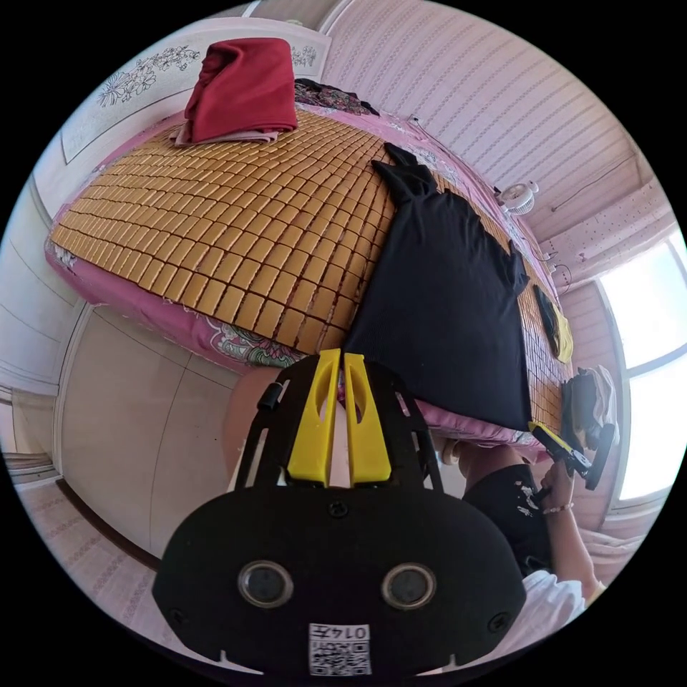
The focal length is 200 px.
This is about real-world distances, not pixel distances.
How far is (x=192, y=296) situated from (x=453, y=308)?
0.462 m

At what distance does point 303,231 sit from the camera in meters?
0.300

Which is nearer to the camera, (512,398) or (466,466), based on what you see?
(512,398)

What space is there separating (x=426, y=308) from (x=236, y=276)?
32.1 cm

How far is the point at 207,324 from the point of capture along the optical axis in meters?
0.238

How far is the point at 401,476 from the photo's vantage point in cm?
5.9

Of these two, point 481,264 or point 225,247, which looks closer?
point 225,247

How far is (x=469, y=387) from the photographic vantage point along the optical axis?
0.354 meters

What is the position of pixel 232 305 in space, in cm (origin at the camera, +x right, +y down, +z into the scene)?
(-14.9, -5.9, 23.5)

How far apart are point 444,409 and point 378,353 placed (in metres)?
0.174

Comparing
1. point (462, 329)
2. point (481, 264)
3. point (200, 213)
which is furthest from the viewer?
point (481, 264)

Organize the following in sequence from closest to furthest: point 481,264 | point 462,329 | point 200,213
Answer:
point 200,213 → point 462,329 → point 481,264

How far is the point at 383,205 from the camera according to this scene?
0.401 m

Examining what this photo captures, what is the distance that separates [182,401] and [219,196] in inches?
30.83

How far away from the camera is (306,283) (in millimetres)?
273

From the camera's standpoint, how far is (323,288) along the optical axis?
0.916ft

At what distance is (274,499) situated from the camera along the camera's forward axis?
0.047 meters

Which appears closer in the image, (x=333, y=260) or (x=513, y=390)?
(x=333, y=260)

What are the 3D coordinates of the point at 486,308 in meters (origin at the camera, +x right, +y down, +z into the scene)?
(0.368, -0.110, 0.445)

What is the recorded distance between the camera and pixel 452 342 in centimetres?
35.8

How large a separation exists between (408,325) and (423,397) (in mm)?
120

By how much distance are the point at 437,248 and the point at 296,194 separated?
34.0 centimetres

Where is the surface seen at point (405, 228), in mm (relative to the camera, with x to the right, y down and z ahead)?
(131, -271, 387)
